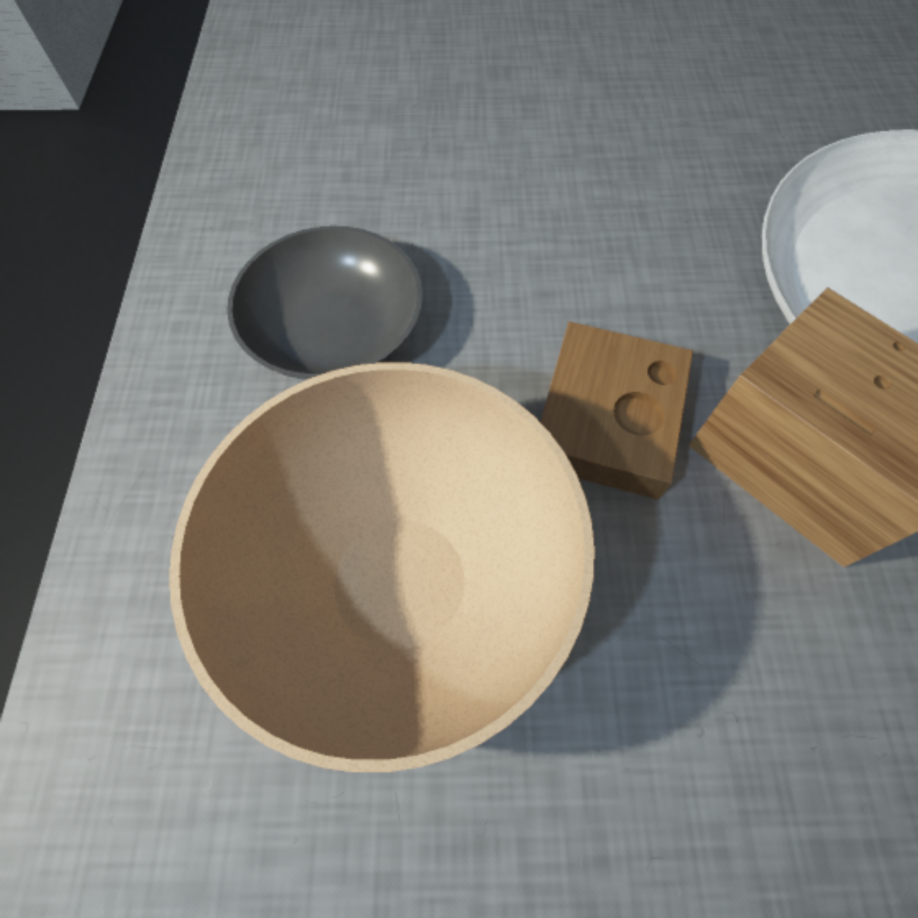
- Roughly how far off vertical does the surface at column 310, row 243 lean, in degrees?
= 31
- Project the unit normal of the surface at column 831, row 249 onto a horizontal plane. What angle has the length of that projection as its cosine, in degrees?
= 90
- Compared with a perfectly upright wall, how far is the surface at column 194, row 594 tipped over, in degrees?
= 5
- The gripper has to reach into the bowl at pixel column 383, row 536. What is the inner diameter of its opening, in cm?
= 16
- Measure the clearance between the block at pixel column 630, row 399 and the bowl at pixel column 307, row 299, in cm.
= 9
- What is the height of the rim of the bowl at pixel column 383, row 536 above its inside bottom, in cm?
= 7
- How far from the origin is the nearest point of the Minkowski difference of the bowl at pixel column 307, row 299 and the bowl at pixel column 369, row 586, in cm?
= 4
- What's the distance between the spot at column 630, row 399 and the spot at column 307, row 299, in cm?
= 21
